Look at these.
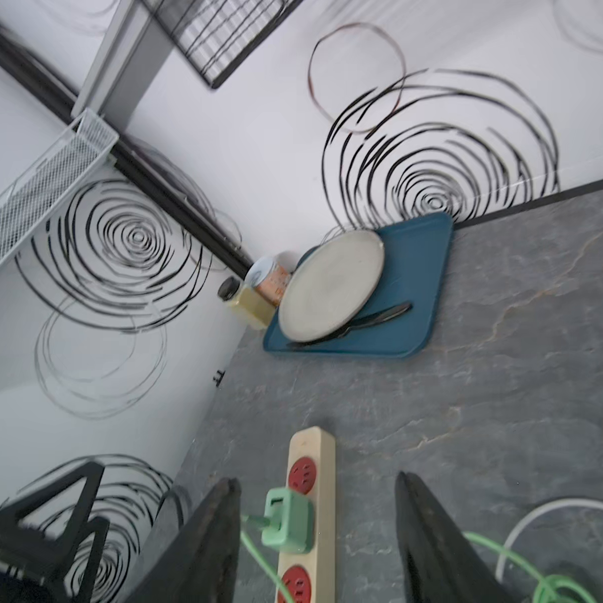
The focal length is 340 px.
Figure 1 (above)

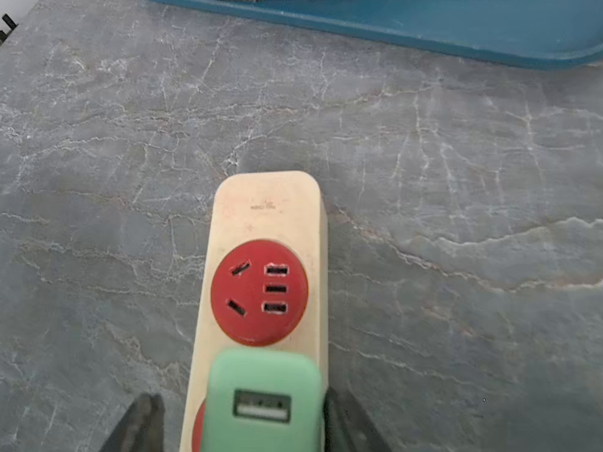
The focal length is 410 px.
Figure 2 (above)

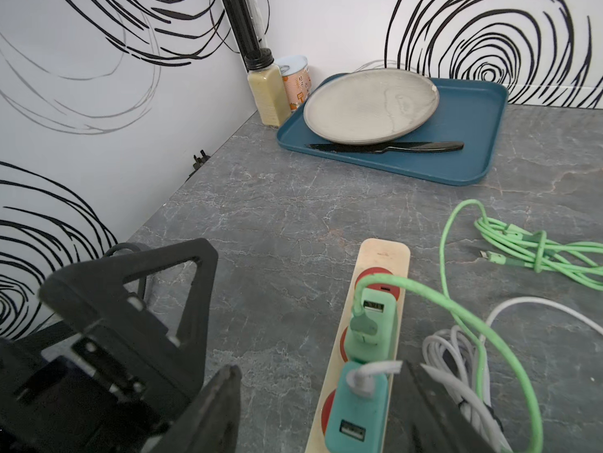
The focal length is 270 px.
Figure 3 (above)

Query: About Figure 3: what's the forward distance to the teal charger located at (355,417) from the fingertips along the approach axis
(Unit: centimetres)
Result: 1.7
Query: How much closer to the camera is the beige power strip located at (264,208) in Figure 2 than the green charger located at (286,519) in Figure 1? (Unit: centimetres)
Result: 11.1
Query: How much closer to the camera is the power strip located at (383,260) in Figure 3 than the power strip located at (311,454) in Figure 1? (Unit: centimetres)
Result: 11.6
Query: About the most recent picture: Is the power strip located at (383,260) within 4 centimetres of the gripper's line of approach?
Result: No.
